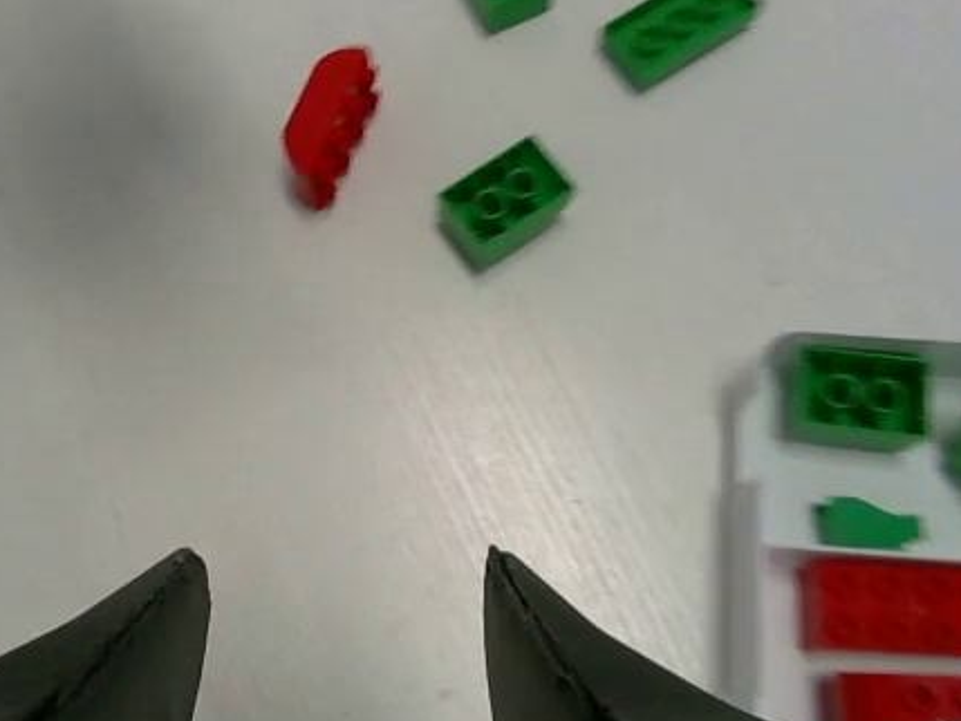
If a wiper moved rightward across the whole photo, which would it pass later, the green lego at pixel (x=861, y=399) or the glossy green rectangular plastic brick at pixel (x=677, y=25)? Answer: the green lego
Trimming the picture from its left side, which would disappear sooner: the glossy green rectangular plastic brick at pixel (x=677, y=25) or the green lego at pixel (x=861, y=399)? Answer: the glossy green rectangular plastic brick
